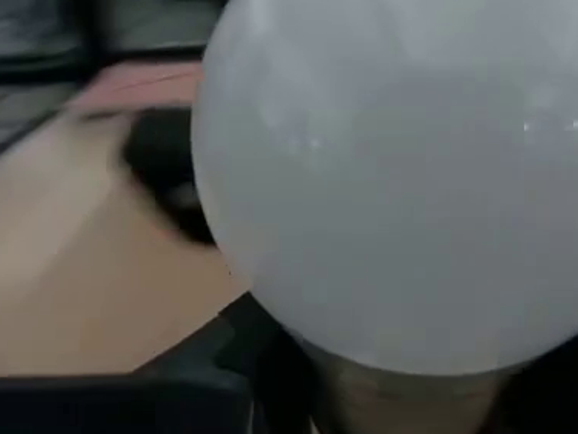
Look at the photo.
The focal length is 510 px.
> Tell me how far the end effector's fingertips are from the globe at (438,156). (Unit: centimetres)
5.5
